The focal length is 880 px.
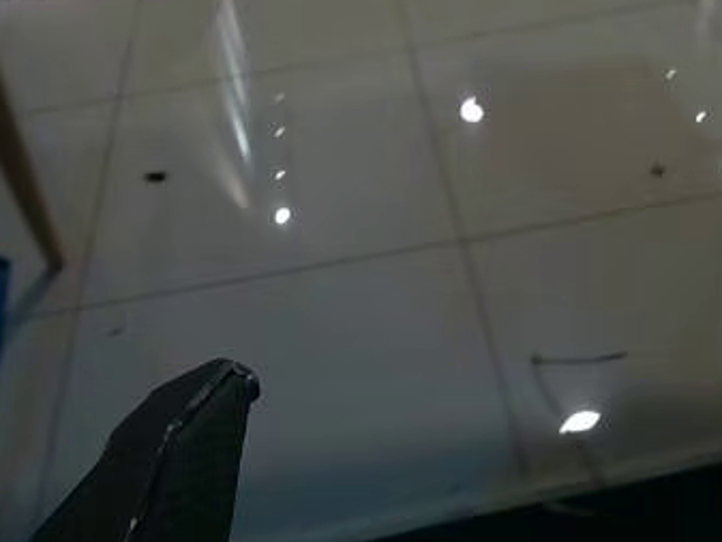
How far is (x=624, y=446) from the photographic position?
957mm

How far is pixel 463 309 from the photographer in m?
1.14

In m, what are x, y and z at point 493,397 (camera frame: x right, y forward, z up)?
(0.159, 1.036, -0.151)

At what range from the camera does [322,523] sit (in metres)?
0.96

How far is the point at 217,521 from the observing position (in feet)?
0.31

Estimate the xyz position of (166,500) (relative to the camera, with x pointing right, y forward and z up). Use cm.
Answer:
(-1.8, 8.3, -2.1)

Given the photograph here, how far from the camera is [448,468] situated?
97.8cm

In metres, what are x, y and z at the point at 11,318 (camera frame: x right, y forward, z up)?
(-0.483, 1.266, -0.066)

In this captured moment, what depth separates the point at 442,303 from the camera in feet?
3.79

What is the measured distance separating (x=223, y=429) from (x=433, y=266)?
110.4 cm

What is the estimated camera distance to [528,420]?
3.290ft

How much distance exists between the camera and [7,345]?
1228 millimetres

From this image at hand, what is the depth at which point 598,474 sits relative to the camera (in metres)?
0.94
